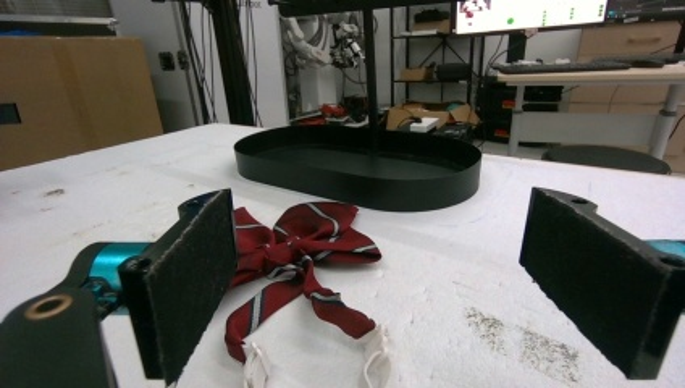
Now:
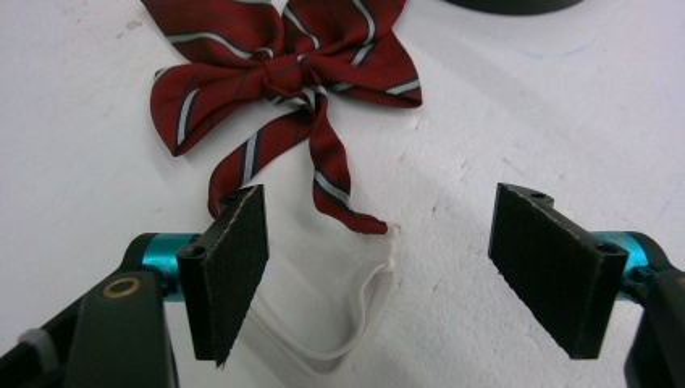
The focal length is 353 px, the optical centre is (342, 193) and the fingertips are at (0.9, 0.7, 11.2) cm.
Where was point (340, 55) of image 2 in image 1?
[317, 240]
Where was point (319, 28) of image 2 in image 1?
[299, 231]
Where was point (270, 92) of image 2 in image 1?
[269, 265]
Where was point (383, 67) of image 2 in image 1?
[349, 240]
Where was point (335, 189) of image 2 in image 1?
[329, 297]
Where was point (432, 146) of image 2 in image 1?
[397, 283]
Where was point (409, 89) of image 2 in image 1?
[370, 248]
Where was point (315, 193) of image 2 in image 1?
[315, 306]
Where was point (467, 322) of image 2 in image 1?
out of view
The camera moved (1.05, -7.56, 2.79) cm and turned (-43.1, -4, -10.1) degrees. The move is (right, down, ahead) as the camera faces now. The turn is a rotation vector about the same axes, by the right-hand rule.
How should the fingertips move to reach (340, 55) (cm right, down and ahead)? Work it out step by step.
Same point in image 1: (317, 240)
Lens distortion: small
With the camera's turn undone = (317, 240) rotated by (43.1, 4, 10.1) degrees = (359, -61)
Parallax in y = -61 - 55 = -116 px
Pixels from centre = -61 - 193 = -254 px
Depth = (focal length * move down - pixels from centre * move ahead) / parallax = (353 * (-7.56) - (-254) * 2.79) / (-116) = (-2668.68 - (-708.66)) / (-116) = -1960.02 / (-116) = 16.9 cm
Right of the camera = (x - centre x) * depth / focal length = (340 - 342) * 16.9 / 353 = -0.1 cm
Down from the camera = (y - centre y) * depth / focal length = (55 - 193) * 16.9 / 353 = -6.6 cm
Offset = (right, down, depth) - fingertips = (-0.1, -6.6, 16.9) - (0.9, 0.7, 11.2) = (-1.0, -7.3, 5.7) cm
If I closed now, would that point be between the fingertips? no
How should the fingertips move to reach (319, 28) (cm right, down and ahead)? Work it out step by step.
Same point in image 1: (299, 231)
Lens distortion: small
With the camera's turn undone = (299, 231) rotated by (43.1, 4, 10.1) degrees = (338, -79)
Parallax in y = -79 - 28 = -107 px
Pixels from centre = -79 - 193 = -272 px
Depth = (focal length * move down - pixels from centre * move ahead) / parallax = (353 * (-7.56) - (-272) * 2.79) / (-107) = (-2668.68 - (-758.88)) / (-107) = -1909.8 / (-107) = 17.8 cm
Right of the camera = (x - centre x) * depth / focal length = (319 - 342) * 17.8 / 353 = -1.2 cm
Down from the camera = (y - centre y) * depth / focal length = (28 - 193) * 17.8 / 353 = -8.3 cm
Offset = (right, down, depth) - fingertips = (-1.2, -8.3, 17.8) - (0.9, 0.7, 11.2) = (-2.1, -9.0, 6.6) cm
If I closed now, would that point be between the fingertips? no
